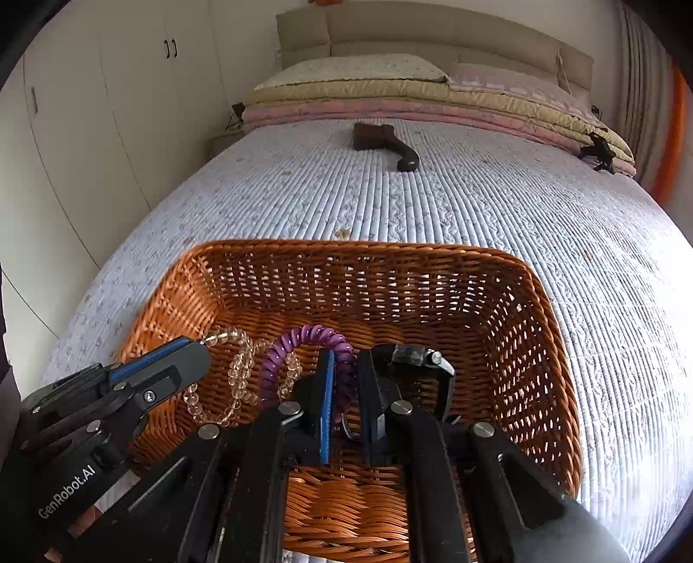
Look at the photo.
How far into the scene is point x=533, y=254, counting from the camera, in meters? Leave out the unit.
0.264
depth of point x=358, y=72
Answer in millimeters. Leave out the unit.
716
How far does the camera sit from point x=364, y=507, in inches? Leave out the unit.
4.2
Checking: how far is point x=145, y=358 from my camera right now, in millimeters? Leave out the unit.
93
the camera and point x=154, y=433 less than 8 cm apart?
No
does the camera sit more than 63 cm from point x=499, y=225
No
